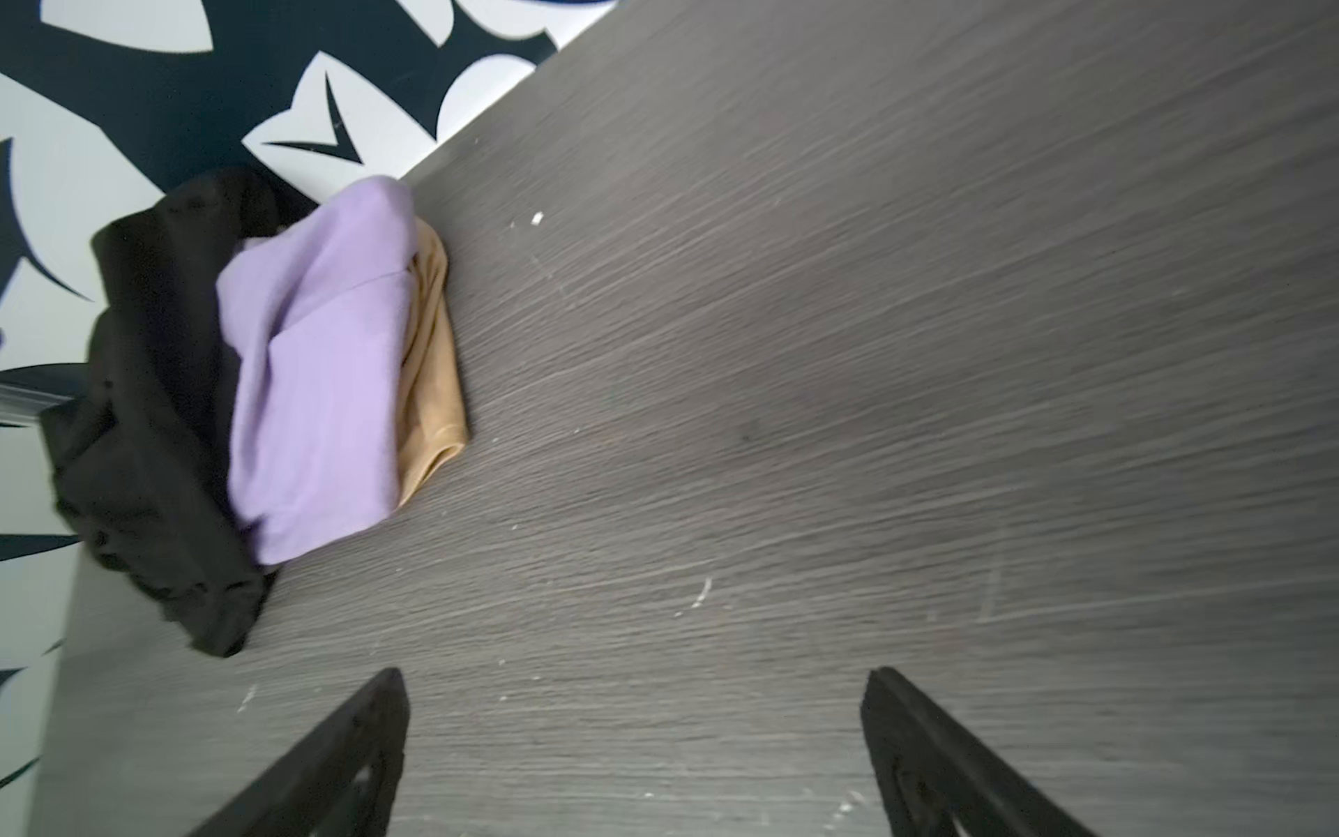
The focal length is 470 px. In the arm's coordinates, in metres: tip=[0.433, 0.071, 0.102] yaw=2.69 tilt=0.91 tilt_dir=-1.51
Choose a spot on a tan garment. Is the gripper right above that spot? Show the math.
Tan garment: at (430, 363)
Where the gripper would land: (767, 638)
Offset right in the image ≈ -0.188 m
Offset up in the image ≈ 0.136 m
Image right, in the arm's axes = (cos(yaw), sin(yaw)) = (cos(2.69), sin(2.69)) = (-0.900, 0.436)
Image up, in the arm's axes = (-sin(yaw), cos(yaw)) = (-0.436, -0.900)
Move = offset right · image right + offset up · image up = -0.188 · (-0.900, 0.436) + 0.136 · (-0.436, -0.900) = (0.110, -0.204) m
New position = tip + move = (0.433, 0.071) + (0.110, -0.204) = (0.543, -0.133) m
Distance to move = √(0.110² + (-0.204)²) = 0.232 m
Lined up (within 0.02 m)? 0.232 ≥ 0.02, so no
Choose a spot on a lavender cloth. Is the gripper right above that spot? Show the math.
Lavender cloth: at (317, 377)
Where the gripper would land: (767, 638)
Offset right in the image ≈ -0.236 m
Offset up in the image ≈ 0.124 m
Image right, in the arm's axes = (cos(yaw), sin(yaw)) = (cos(2.69), sin(2.69)) = (-0.900, 0.436)
Image up, in the arm's axes = (-sin(yaw), cos(yaw)) = (-0.436, -0.900)
Move = offset right · image right + offset up · image up = -0.236 · (-0.900, 0.436) + 0.124 · (-0.436, -0.900) = (0.158, -0.214) m
New position = tip + move = (0.433, 0.071) + (0.158, -0.214) = (0.591, -0.143) m
Distance to move = √(0.158² + (-0.214)²) = 0.266 m
Lined up (within 0.02 m)? 0.266 ≥ 0.02, so no
